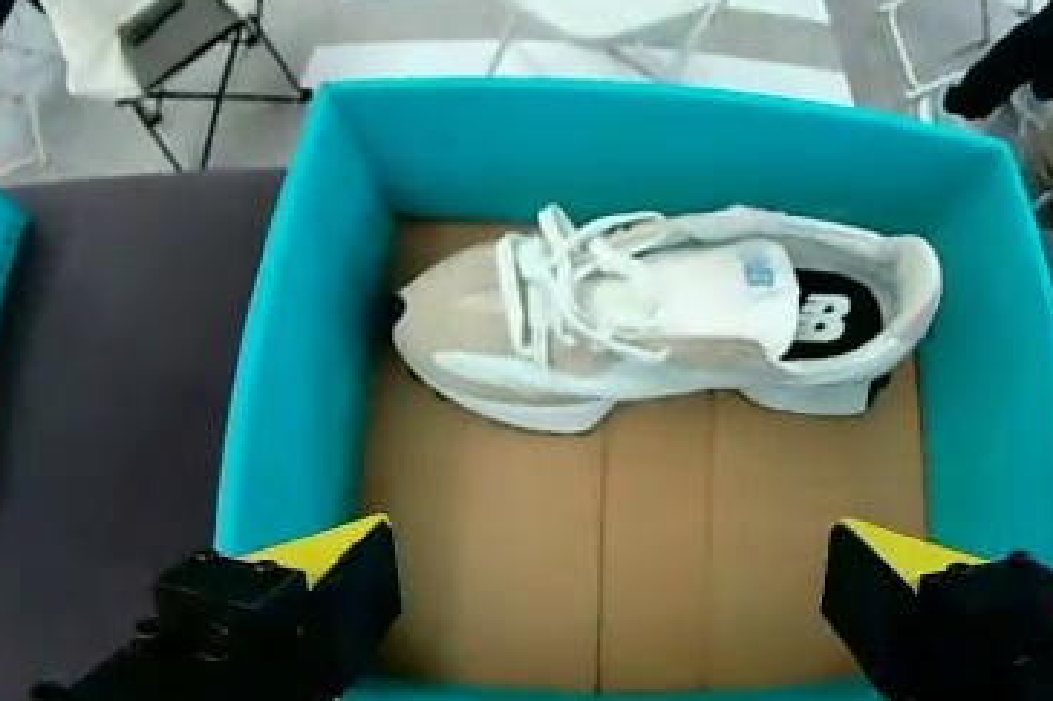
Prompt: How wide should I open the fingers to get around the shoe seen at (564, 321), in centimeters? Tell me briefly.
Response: For the shoe seen at (564, 321), the width is 8.7 centimeters.

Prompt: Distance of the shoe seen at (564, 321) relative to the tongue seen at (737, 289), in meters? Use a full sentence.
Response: The distance separating the tongue seen at (737, 289) and the shoe seen at (564, 321) is roughly 0.082 meters.

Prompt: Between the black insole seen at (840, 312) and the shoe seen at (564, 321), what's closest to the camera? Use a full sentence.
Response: The black insole seen at (840, 312) and the shoe seen at (564, 321) differ in depth, and the closer of them is the shoe.

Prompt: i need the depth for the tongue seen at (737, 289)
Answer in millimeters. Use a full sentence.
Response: The camera sees the tongue seen at (737, 289) at a depth of 283 millimeters.

